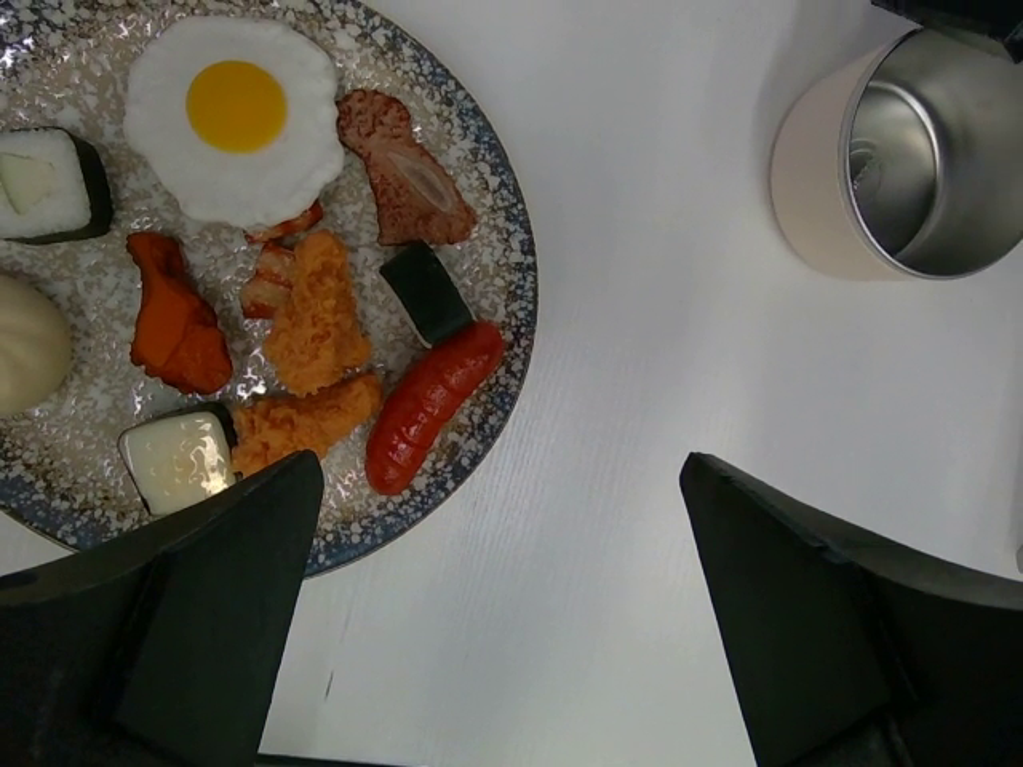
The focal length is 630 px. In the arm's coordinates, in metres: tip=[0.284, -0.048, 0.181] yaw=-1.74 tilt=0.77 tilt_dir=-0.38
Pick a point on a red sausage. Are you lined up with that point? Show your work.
Red sausage: pixel (432, 392)
Spot straight below the gripper: (449, 396)
Offset right in the picture ≈ -0.008 m
Offset up in the picture ≈ 0.003 m
Picture right, in the arm's axes = (cos(yaw), sin(yaw)) = (cos(-1.74), sin(-1.74)) = (-0.168, -0.986)
Picture up, in the arm's axes = (-sin(yaw), cos(yaw)) = (0.986, -0.168)
Move = offset right × picture right + offset up × picture up = -0.008 × (-0.168, -0.986) + 0.003 × (0.986, -0.168) = (0.004, 0.007) m
Goal = tip + move = (0.284, -0.048) + (0.004, 0.007) = (0.288, -0.041) m
Distance to move = √(0.004² + 0.007²) = 0.008 m
Lined up (within 0.02 m)? 0.008 < 0.02, so yes
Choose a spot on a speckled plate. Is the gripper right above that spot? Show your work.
Speckled plate: pixel (69, 51)
Spot straight below the gripper: (449, 396)
Offset right in the picture ≈ -0.155 m
Offset up in the picture ≈ 0.144 m
Picture right, in the arm's axes = (cos(yaw), sin(yaw)) = (cos(-1.74), sin(-1.74)) = (-0.168, -0.986)
Picture up, in the arm's axes = (-sin(yaw), cos(yaw)) = (0.986, -0.168)
Move = offset right × picture right + offset up × picture up = -0.155 × (-0.168, -0.986) + 0.144 × (0.986, -0.168) = (0.168, 0.129) m
Goal = tip + move = (0.284, -0.048) + (0.168, 0.129) = (0.452, 0.081) m
Distance to move = √(0.168² + 0.129²) = 0.212 m
Lined up (within 0.02 m)? 0.212 ≥ 0.02, so no
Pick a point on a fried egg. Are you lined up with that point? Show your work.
Fried egg: pixel (229, 104)
Spot straight below the gripper: (449, 396)
Offset right in the picture ≈ -0.091 m
Offset up in the picture ≈ 0.122 m
Picture right, in the arm's axes = (cos(yaw), sin(yaw)) = (cos(-1.74), sin(-1.74)) = (-0.168, -0.986)
Picture up, in the arm's axes = (-sin(yaw), cos(yaw)) = (0.986, -0.168)
Move = offset right × picture right + offset up × picture up = -0.091 × (-0.168, -0.986) + 0.122 × (0.986, -0.168) = (0.136, 0.069) m
Goal = tip + move = (0.284, -0.048) + (0.136, 0.069) = (0.420, 0.021) m
Distance to move = √(0.136² + 0.069²) = 0.153 m
Lined up (within 0.02 m)? 0.153 ≥ 0.02, so no
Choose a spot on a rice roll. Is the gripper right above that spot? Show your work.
Rice roll: pixel (55, 190)
Spot straight below the gripper: (449, 396)
Offset right in the picture ≈ -0.156 m
Offset up in the picture ≈ 0.084 m
Picture right, in the arm's axes = (cos(yaw), sin(yaw)) = (cos(-1.74), sin(-1.74)) = (-0.168, -0.986)
Picture up, in the arm's axes = (-sin(yaw), cos(yaw)) = (0.986, -0.168)
Move = offset right × picture right + offset up × picture up = -0.156 × (-0.168, -0.986) + 0.084 × (0.986, -0.168) = (0.109, 0.140) m
Goal = tip + move = (0.284, -0.048) + (0.109, 0.140) = (0.393, 0.092) m
Distance to move = √(0.109² + 0.140²) = 0.177 m
Lined up (within 0.02 m)? 0.177 ≥ 0.02, so no
